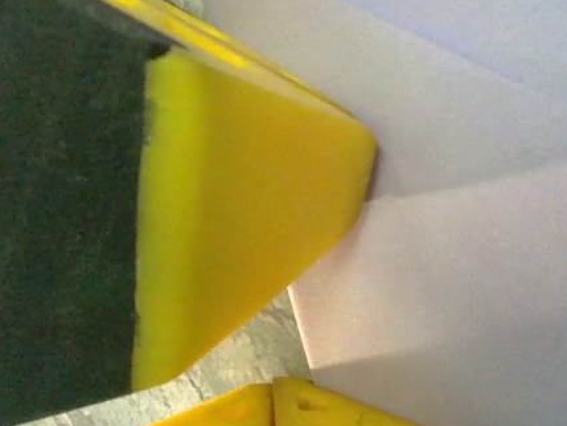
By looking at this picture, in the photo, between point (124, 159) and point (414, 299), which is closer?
point (124, 159)

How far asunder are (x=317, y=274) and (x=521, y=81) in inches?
1.63

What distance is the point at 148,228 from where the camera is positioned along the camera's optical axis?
46 mm

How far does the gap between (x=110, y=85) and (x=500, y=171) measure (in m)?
0.048

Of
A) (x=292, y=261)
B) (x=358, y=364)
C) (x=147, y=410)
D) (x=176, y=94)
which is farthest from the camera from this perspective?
(x=147, y=410)

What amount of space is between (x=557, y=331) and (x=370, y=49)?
4.4 cm

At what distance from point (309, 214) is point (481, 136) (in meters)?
0.024

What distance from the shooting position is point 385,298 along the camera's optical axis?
0.258 ft

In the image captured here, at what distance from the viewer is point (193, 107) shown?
0.042 m

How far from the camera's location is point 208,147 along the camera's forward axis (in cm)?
4.5

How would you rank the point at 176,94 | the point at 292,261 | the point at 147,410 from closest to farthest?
the point at 176,94 → the point at 292,261 → the point at 147,410

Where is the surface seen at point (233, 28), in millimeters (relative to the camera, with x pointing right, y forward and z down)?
(-8, 85, -30)

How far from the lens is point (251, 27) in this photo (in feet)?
0.271

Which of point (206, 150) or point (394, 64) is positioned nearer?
point (206, 150)

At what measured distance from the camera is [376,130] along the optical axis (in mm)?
74

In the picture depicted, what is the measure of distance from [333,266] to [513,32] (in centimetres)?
4.2

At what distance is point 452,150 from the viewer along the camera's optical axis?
0.225 feet

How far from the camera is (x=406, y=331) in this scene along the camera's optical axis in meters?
0.078

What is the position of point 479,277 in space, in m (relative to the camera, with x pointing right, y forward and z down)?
(0.026, 0.070, 0.009)

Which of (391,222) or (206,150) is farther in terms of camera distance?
(391,222)

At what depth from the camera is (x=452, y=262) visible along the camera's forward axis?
72 mm

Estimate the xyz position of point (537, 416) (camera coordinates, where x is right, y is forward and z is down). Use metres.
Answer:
(0.034, 0.069, 0.027)
